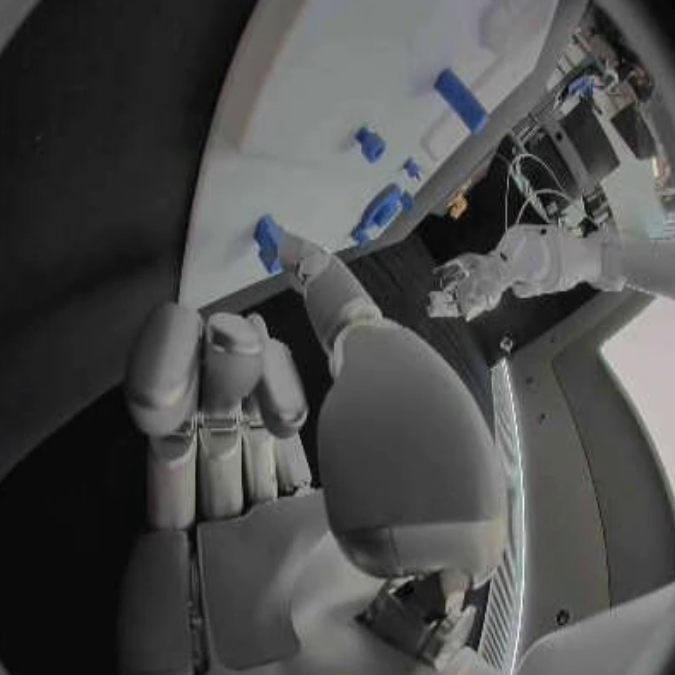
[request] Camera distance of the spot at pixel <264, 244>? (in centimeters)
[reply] 13.4 cm.
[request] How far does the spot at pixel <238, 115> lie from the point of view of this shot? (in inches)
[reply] 2.7 in.
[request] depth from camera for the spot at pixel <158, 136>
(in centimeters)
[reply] 5.9 cm.
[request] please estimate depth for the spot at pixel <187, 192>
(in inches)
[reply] 3.6 in.
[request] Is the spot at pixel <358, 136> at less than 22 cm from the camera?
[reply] Yep.
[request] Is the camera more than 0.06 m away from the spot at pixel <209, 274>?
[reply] Yep.
